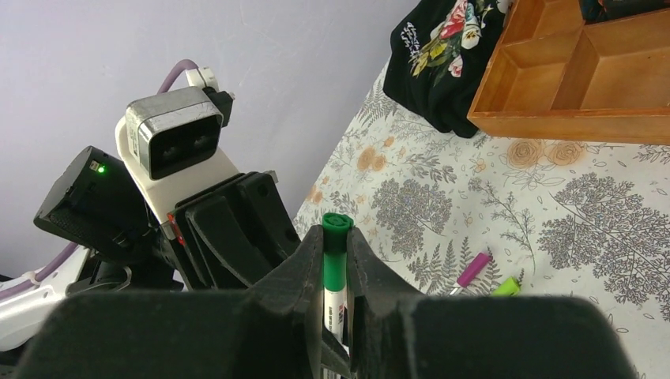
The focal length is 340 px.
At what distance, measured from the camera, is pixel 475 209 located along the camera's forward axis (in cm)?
38.5

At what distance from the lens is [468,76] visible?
0.396 m

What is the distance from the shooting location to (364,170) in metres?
0.588

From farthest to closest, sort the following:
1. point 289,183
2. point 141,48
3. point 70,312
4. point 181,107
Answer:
1. point 289,183
2. point 141,48
3. point 181,107
4. point 70,312

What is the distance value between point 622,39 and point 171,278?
1.467ft

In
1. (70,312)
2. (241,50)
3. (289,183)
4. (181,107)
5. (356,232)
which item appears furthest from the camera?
(289,183)

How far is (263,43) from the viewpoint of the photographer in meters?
0.614

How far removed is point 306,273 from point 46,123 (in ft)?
2.153

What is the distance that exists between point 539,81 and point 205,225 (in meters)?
0.376

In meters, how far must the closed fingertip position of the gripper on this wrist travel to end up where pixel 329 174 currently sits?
0.532

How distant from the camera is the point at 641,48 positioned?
29.9cm

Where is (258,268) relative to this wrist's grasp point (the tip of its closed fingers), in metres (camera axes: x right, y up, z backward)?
(-0.043, -0.025, -0.042)

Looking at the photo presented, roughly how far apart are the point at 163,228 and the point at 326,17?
0.569 metres

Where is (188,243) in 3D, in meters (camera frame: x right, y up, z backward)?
(-0.083, -0.028, -0.189)

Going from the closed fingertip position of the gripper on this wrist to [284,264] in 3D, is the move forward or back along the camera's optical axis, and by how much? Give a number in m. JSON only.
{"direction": "back", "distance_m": 0.050}

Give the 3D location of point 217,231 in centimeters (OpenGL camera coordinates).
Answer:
(-6.5, -2.1, -18.6)

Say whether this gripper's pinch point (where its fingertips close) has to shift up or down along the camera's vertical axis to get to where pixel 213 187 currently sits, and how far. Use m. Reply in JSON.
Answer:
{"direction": "up", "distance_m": 0.021}

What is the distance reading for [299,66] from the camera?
0.654 metres

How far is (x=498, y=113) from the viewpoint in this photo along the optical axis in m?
0.347

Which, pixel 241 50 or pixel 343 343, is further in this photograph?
pixel 241 50

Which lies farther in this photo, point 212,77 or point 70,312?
point 212,77

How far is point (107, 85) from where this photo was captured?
55.3cm

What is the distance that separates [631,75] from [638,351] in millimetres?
231

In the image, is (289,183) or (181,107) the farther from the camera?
(289,183)

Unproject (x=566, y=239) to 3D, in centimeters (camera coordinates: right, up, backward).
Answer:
(20.2, -4.0, -29.9)

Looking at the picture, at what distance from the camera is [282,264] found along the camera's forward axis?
0.100m

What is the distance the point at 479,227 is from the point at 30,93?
67.0cm
